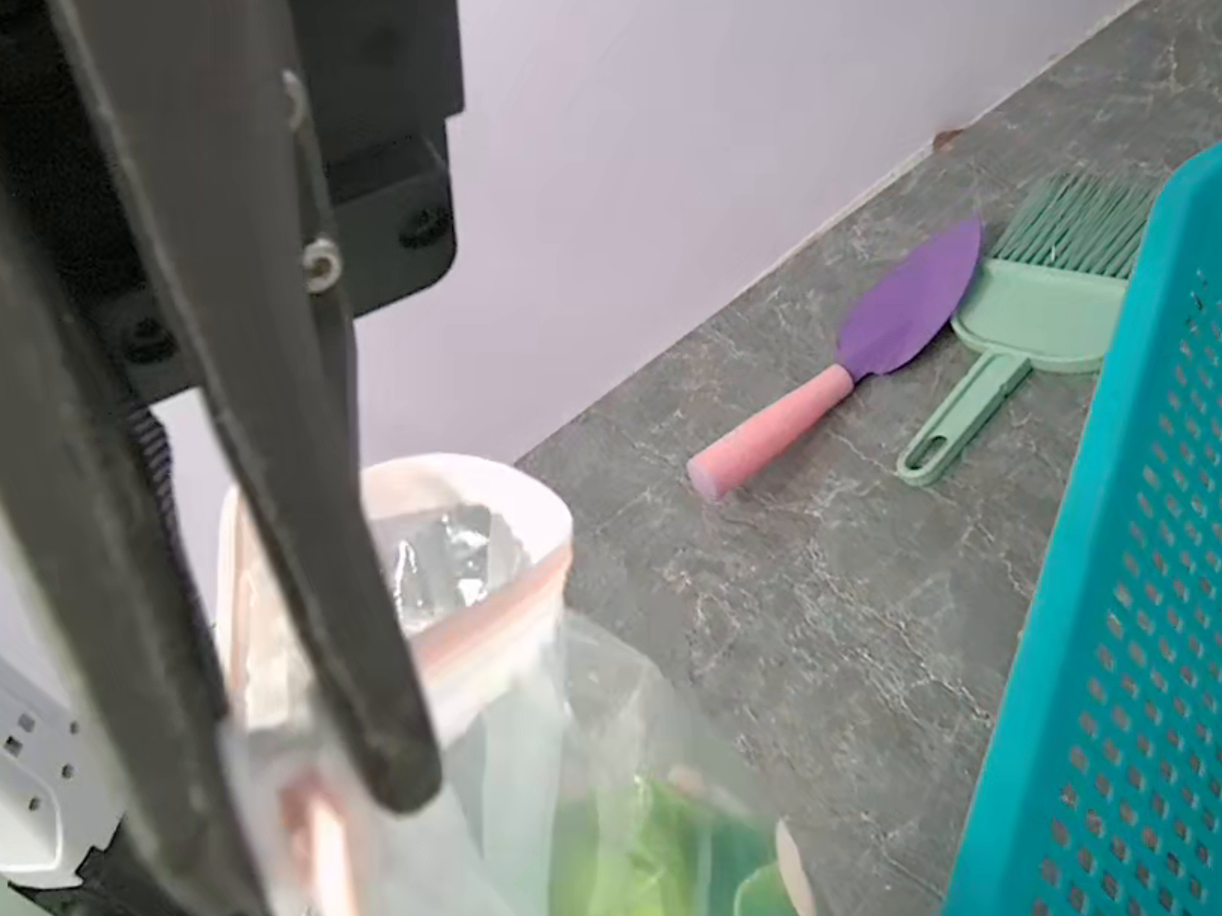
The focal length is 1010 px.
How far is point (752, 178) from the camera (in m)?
0.696
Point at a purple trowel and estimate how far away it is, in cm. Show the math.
Pixel: (906, 306)
Edges: (708, 499), (982, 238)
Size in the image = √((982 − 708)² + (499 − 238)²) = 378 px
True size ≈ 20.5 cm
Distance = focal length × true size / size in the image = 1010 × 20.5 / 378 = 54.8 cm
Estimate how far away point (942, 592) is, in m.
0.450
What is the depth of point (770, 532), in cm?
53.6
